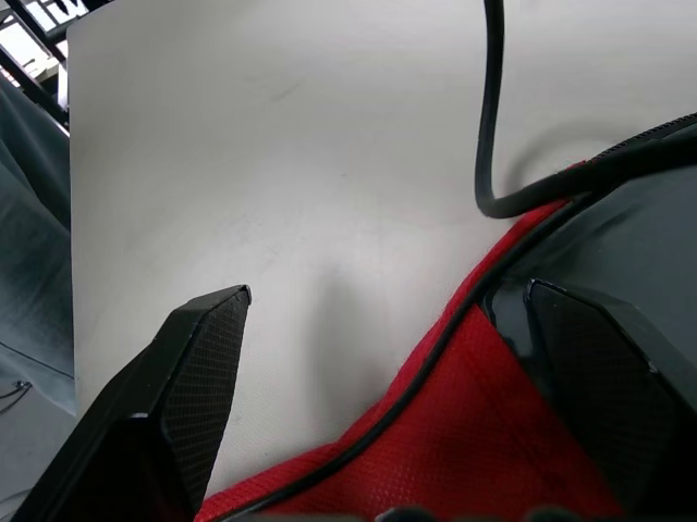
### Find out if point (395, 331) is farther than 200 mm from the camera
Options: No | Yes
No

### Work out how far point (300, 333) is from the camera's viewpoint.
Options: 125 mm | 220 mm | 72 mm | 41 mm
125 mm

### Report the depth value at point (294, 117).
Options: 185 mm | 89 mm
185 mm

